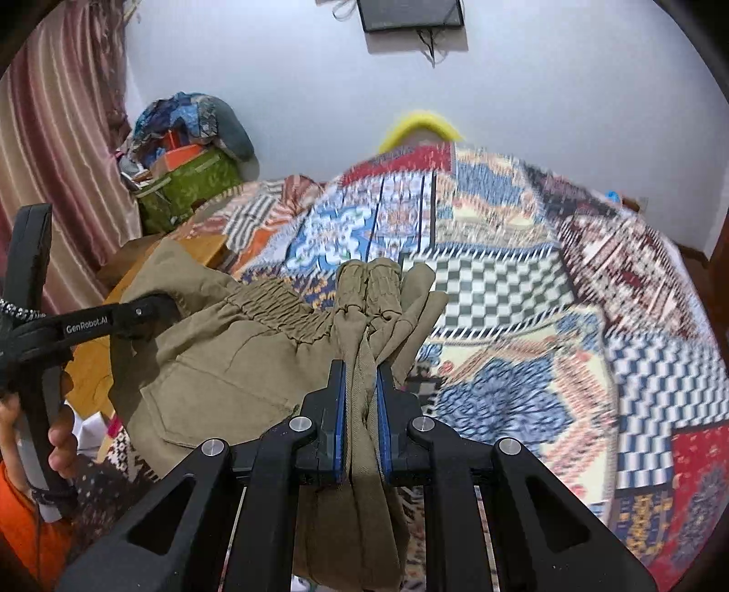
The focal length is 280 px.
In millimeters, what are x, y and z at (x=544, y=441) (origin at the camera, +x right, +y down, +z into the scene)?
(129, 95, 144)

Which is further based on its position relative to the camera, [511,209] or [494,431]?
[511,209]

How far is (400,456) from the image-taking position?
6.8 centimetres

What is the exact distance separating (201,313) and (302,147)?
1292mm

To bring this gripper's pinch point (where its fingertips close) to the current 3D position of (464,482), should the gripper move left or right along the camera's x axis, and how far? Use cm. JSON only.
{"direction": "right", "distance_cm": 2.4}

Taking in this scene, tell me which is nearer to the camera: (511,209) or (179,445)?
(179,445)

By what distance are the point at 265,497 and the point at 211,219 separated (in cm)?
85.3

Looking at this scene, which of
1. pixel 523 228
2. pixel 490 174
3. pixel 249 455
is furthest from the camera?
pixel 490 174

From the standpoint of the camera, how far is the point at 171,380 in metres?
0.179

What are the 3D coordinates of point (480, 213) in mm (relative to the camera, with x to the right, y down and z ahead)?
(174, -126, 356)

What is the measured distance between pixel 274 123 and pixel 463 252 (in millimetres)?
1289

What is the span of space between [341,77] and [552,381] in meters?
1.316

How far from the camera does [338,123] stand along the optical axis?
111.4cm

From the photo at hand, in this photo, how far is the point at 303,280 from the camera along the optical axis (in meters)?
0.376

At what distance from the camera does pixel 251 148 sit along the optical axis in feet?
4.144

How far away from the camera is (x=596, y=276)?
232mm

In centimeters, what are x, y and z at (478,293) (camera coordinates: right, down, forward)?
(14.2, -1.0, 30.7)

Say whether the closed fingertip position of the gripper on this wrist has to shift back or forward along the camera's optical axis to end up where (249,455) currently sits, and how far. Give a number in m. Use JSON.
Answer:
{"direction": "back", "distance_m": 0.062}

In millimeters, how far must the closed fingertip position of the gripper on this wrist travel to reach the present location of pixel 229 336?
126

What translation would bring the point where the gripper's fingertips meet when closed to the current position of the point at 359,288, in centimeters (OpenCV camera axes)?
(0.0, -4.5, 3.8)

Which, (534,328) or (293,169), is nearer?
(534,328)

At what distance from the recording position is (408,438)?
7.4cm

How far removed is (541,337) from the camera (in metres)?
0.209

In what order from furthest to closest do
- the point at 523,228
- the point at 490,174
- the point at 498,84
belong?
the point at 498,84 → the point at 490,174 → the point at 523,228

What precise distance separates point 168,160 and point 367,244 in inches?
47.34

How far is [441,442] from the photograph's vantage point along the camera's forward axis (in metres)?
0.068

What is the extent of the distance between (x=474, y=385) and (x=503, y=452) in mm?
171
